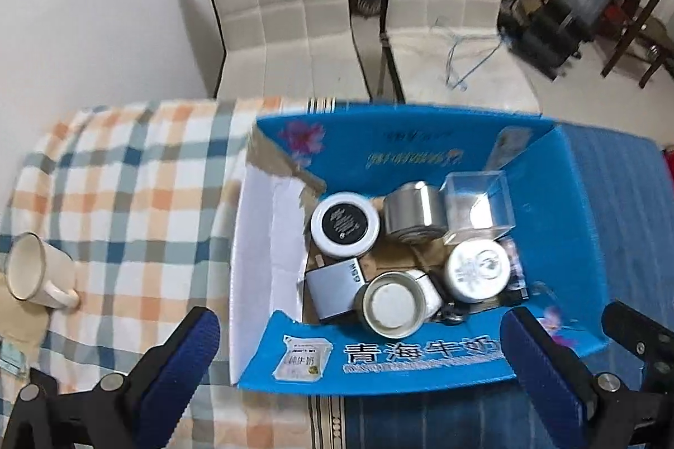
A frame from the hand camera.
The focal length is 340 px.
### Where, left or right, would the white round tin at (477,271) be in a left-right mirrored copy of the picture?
Left.

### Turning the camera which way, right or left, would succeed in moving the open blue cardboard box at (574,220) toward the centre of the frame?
Right.

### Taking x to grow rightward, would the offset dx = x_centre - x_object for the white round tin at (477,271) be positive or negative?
Negative.

